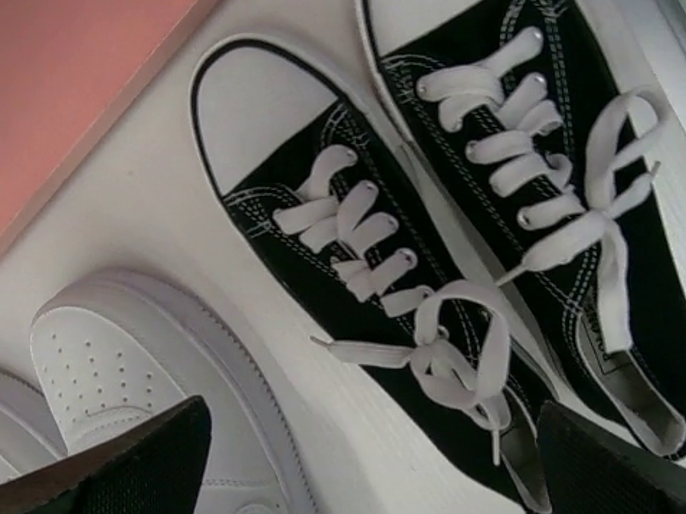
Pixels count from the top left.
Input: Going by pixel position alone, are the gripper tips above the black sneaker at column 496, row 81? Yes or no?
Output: no
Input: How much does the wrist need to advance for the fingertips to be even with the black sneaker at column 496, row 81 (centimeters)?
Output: approximately 12.9 centimeters
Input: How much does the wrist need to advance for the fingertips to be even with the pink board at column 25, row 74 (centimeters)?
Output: approximately 17.7 centimeters
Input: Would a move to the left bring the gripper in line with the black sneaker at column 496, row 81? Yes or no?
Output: no
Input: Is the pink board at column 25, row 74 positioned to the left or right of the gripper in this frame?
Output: left
